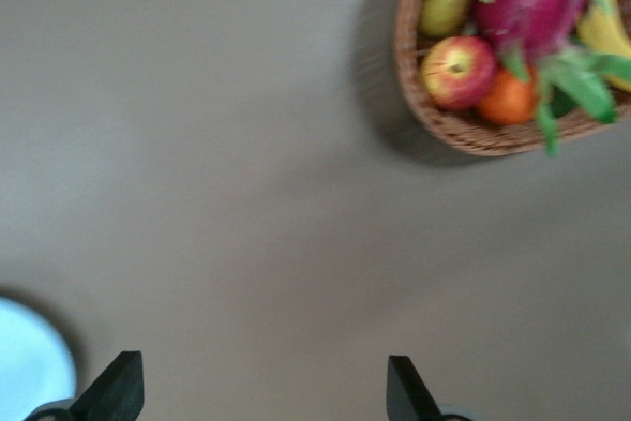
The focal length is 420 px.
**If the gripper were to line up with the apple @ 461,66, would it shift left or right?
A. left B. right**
B

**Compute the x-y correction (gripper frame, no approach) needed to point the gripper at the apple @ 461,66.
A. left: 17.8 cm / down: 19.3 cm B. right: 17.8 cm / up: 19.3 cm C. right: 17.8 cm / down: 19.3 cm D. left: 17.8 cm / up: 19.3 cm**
B

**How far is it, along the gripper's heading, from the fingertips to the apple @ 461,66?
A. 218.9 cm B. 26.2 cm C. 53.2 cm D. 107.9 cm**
B

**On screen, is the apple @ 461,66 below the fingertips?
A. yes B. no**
B

